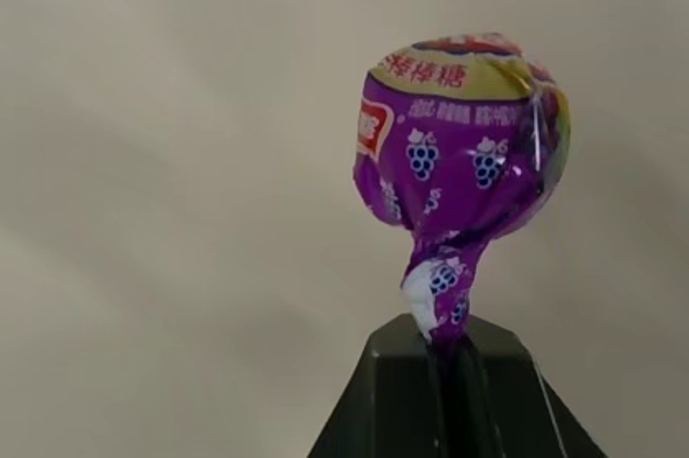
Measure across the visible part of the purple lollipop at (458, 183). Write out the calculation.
Actual size ~ 2.6 cm
Edges: (357, 118), (522, 224)
Size in pixels = sqrt((522 - 357)**2 + (224 - 118)**2) = 196 px
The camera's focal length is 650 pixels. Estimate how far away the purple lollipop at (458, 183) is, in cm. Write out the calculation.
Distance = focal length * actual size / size in pixels = 650 * 2.6 / 196 = 8.6 cm
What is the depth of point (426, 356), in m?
0.079
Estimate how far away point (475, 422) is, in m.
0.070
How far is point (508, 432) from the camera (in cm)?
6.7
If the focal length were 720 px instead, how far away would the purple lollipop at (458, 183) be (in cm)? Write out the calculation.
Distance = focal length * actual size / size in pixels = 720 * 2.6 / 196 = 9.6 cm
